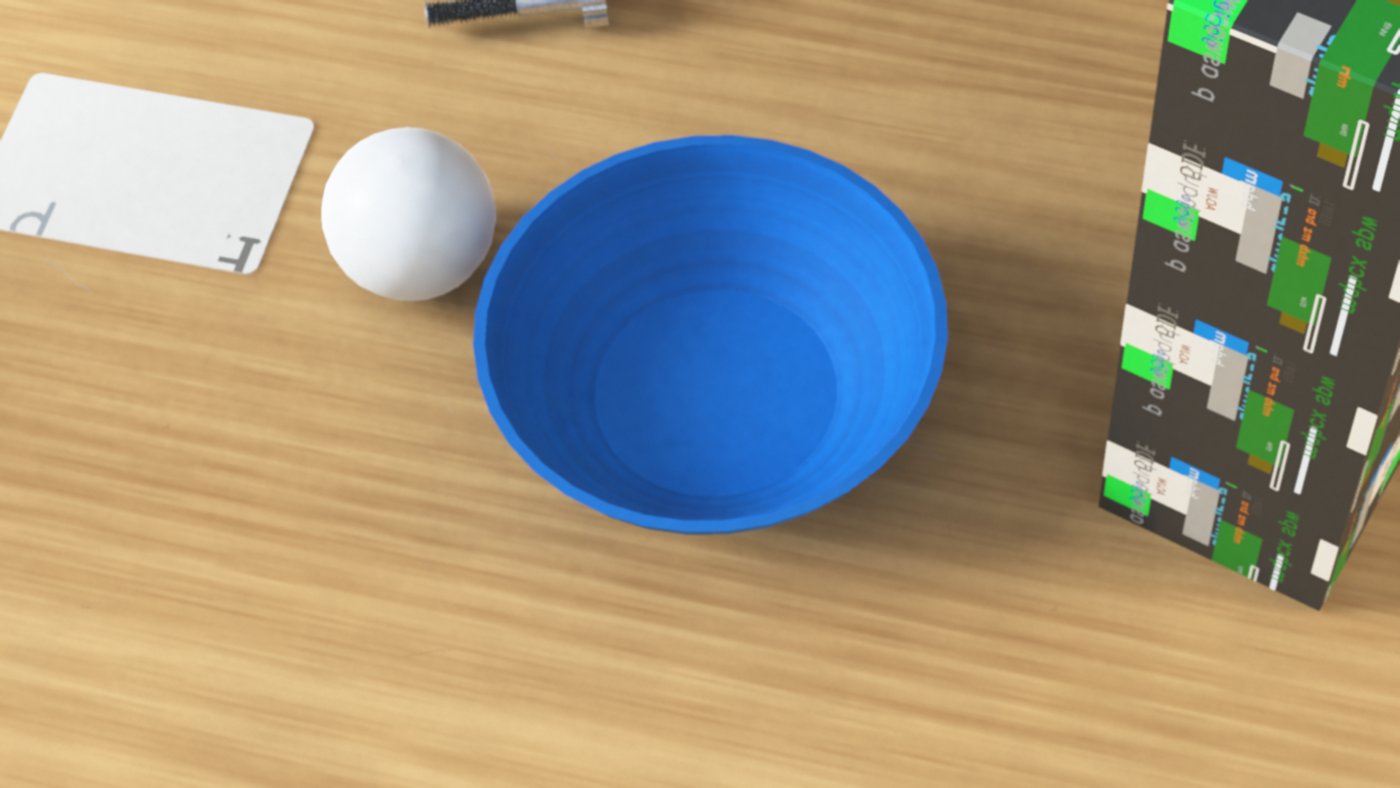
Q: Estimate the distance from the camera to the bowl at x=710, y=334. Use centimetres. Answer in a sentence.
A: I'd estimate 72.3 cm.
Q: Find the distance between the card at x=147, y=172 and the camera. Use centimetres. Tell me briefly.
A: Approximately 76.6 cm.
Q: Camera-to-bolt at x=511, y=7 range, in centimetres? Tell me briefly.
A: About 77.8 cm.
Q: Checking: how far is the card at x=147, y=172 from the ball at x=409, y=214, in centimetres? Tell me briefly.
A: 10.3 cm
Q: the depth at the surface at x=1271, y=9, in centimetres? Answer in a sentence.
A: Its depth is about 52.4 cm.
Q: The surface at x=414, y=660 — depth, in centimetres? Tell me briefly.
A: Approximately 68.1 cm.
